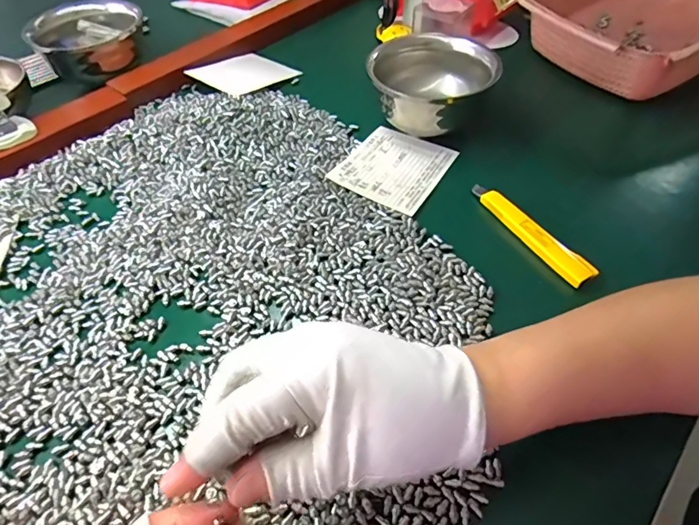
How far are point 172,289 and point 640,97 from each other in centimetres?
51.1

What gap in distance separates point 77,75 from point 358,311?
0.46 meters

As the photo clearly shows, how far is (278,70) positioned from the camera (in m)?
0.57

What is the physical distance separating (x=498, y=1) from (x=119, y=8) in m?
0.47

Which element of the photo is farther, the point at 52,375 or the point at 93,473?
the point at 52,375

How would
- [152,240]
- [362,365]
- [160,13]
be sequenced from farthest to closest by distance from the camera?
[160,13] > [152,240] > [362,365]

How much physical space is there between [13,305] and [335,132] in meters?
0.32

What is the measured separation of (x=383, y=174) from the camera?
0.44 m

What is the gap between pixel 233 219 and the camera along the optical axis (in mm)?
405

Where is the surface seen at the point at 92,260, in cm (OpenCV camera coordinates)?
(-21.0, -0.2, 38.1)

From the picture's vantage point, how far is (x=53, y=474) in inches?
10.84

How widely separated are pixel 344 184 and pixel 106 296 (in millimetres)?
217

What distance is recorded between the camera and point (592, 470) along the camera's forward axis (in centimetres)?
26.1

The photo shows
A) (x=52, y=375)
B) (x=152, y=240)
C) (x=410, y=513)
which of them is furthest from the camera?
(x=152, y=240)

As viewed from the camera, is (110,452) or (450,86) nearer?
(110,452)

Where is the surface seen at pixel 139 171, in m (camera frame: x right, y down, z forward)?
(-0.203, -0.089, 0.452)

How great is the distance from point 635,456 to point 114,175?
0.47m

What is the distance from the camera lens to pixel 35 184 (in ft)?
1.44

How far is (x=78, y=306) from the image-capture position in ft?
1.16

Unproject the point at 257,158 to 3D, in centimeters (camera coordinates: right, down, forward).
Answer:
(-9.1, -10.2, 45.7)

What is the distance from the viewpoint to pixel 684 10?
616 mm

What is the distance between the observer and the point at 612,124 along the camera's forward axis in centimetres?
54.2
